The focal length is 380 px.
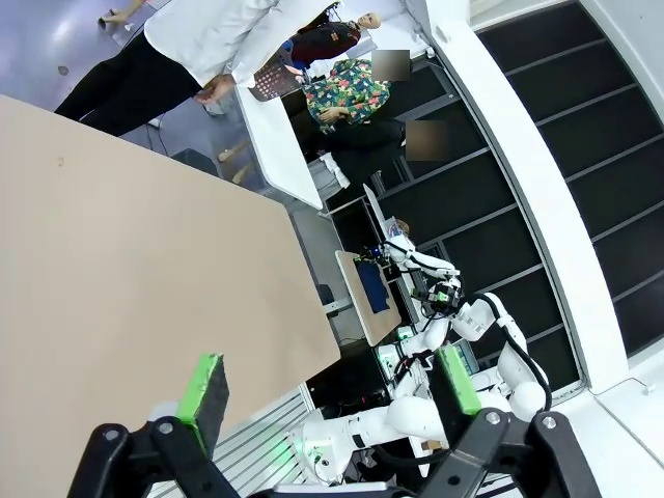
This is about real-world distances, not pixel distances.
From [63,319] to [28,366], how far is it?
91mm

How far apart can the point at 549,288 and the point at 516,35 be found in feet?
11.29

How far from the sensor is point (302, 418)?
1.12m

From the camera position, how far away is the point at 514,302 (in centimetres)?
436.4

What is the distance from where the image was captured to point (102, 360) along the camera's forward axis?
441 mm

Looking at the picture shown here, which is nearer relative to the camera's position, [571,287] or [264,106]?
[264,106]

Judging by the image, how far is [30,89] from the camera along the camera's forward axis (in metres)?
1.29

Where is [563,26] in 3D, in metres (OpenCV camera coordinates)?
(3.252, -3.179, 3.832)

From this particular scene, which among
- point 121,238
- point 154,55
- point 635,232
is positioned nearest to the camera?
point 121,238

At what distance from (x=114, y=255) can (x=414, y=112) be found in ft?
16.28

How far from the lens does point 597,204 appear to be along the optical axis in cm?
374.5

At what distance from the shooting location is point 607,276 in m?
3.66

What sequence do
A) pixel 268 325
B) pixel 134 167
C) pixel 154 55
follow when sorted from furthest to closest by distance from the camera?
pixel 154 55 → pixel 268 325 → pixel 134 167

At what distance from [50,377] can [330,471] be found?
907mm

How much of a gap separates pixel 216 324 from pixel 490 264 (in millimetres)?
4408

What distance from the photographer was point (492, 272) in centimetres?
449.3

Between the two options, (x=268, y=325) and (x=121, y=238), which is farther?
(x=268, y=325)

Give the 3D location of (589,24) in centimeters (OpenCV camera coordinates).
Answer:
(365.7, -324.7, 366.9)

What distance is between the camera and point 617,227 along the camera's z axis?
3.62m

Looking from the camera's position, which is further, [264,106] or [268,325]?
[264,106]

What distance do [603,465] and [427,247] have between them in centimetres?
337.0

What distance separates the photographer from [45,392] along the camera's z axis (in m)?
0.34

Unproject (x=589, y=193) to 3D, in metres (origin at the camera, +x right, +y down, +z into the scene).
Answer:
(3.150, -0.742, 3.784)
